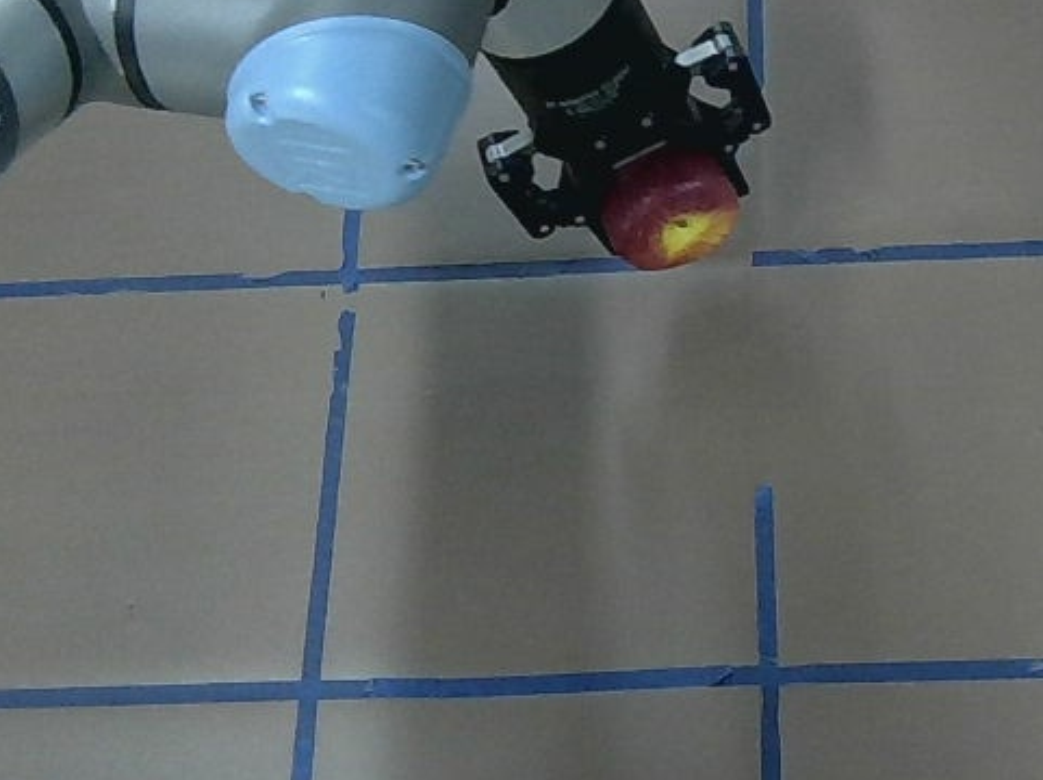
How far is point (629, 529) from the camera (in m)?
0.825
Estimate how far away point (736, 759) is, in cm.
76.9
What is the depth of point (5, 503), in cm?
84.4
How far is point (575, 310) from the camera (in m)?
0.873
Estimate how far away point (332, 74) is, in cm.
50.6
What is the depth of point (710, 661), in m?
0.791
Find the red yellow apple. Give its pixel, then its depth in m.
(671, 209), 0.773 m
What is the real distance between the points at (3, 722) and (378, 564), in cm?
20.8
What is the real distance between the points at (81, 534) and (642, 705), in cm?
32.8
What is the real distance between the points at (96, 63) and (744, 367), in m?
0.417
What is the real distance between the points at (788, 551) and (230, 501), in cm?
30.9
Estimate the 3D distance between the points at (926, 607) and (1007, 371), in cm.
14.0
